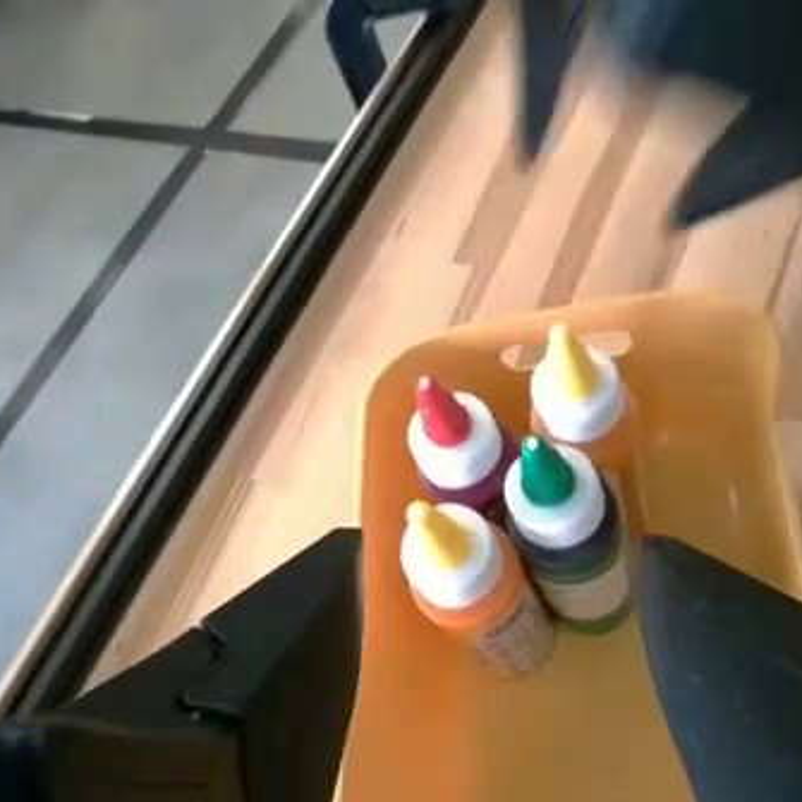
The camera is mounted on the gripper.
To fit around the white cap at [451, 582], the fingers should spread 3 centimetres.
